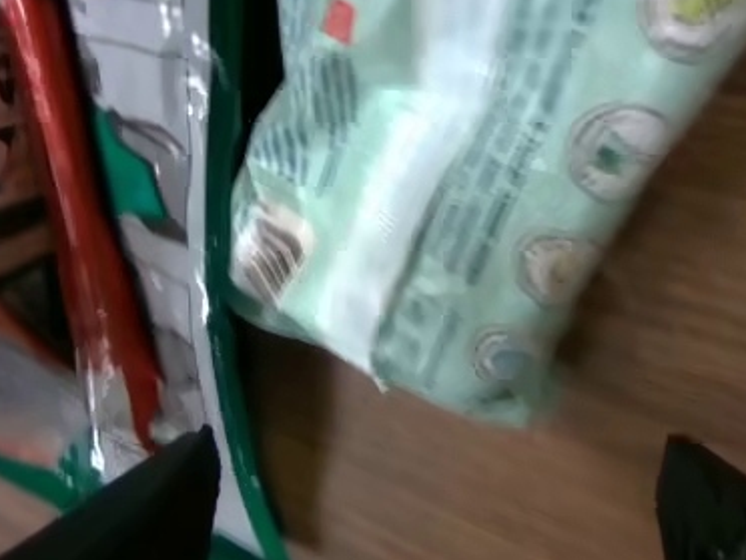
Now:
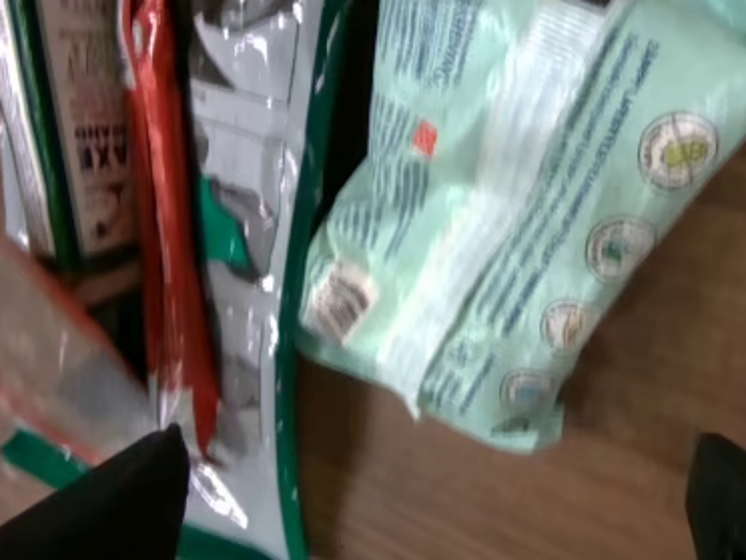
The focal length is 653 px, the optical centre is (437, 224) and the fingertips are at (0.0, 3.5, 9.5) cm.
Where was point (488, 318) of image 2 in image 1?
[447, 262]
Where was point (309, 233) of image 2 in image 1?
[231, 172]
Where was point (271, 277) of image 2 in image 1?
[191, 229]
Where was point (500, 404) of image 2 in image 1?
[474, 371]
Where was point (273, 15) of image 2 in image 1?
out of view
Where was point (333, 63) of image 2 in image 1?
out of view
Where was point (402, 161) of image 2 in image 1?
[316, 57]
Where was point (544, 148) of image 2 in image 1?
[499, 13]
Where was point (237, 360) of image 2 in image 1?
[169, 330]
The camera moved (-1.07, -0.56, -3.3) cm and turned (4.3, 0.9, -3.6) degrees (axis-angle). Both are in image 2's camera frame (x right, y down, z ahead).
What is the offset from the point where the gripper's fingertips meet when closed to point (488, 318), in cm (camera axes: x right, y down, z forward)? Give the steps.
In image 1: (447, 262)
Lens distortion: small
Corrected for the turn = (447, 262) rotated by (-4.3, -0.9, 3.6) degrees = (433, 312)
Shift in x = 433 - 488 = -55 px
Pixels from centre = 433 - 437 = -4 px
Depth = (focal length * move right - pixels from centre * move ahead) / shift = (653 * (-1.07) - (-4) * (-3.3)) / (-55) = (-698.71 - 13.2) / (-55) = -711.91 / (-55) = 12.9 cm
Right of the camera = (x - centre x) * depth / focal length = (488 - 437) * 12.9 / 653 = 1.0 cm
Down from the camera = (y - centre y) * depth / focal length = (318 - 224) * 12.9 / 653 = 1.9 cm
From the fingertips = (right, down, depth) - fingertips = (1.0, 1.9, 12.9) - (0.0, 3.5, 9.5) = (1.0, -1.6, 3.4) cm
Between the fingers? no
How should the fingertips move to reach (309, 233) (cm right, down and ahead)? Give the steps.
In image 1: (231, 172)
Lens distortion: small
Corrected for the turn = (231, 172) rotated by (-4.3, -0.9, 3.6) degrees = (223, 208)
Shift in x = 223 - 309 = -86 px
Pixels from centre = 223 - 437 = -214 px
Depth = (focal length * move right - pixels from centre * move ahead) / shift = (653 * (-1.07) - (-214) * (-3.3)) / (-86) = (-698.71 - 706.2) / (-86) = -1404.91 / (-86) = 16.3 cm
Right of the camera = (x - centre x) * depth / focal length = (309 - 437) * 16.3 / 653 = -3.2 cm
Down from the camera = (y - centre y) * depth / focal length = (233 - 224) * 16.3 / 653 = 0.2 cm
From the fingertips = (right, down, depth) - fingertips = (-3.2, 0.2, 16.3) - (0.0, 3.5, 9.5) = (-3.2, -3.3, 6.8) cm
Between the fingers? no
